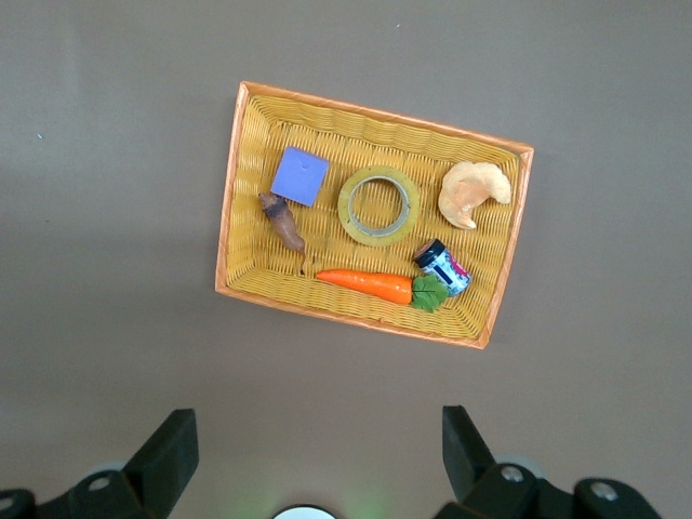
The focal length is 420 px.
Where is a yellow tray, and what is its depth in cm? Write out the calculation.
Pixel: (354, 135)
Edges: (224, 187), (514, 249)
Apparent size = sqrt((514 - 224)^2 + (249 - 187)^2) = 297 px
Physical size ≈ 39.6 cm
Distance from the camera = focal length * physical size / apparent size = 420 * 39.6 / 297 = 56.0 cm
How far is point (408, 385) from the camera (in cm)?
66.8
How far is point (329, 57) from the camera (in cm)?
58.5
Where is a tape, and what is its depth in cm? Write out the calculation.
Pixel: (363, 235)
Edges: (337, 205), (418, 205)
Apparent size = 418 - 337 = 81 px
Physical size ≈ 11.1 cm
Distance from the camera = focal length * physical size / apparent size = 420 * 11.1 / 81 = 57.6 cm
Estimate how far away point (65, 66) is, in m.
0.590
